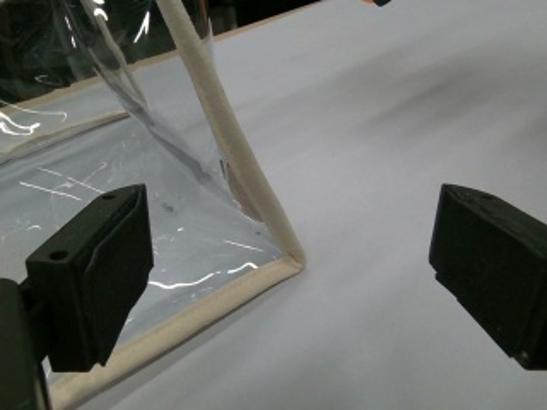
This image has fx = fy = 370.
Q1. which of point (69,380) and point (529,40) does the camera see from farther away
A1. point (529,40)

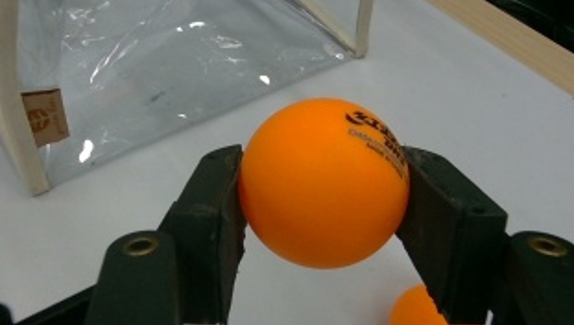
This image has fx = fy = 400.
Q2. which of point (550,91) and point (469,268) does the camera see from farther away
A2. point (550,91)

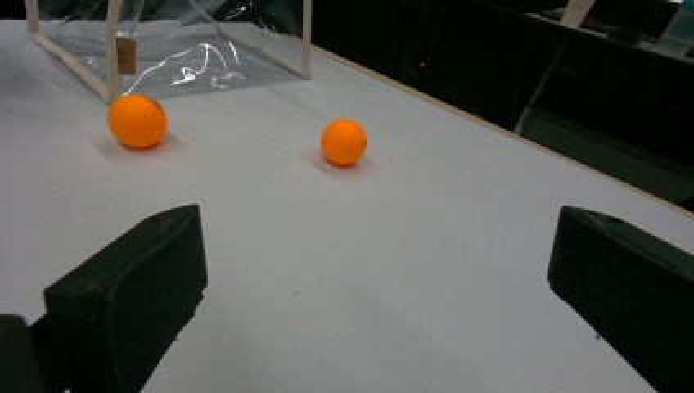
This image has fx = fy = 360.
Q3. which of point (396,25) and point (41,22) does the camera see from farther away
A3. point (396,25)

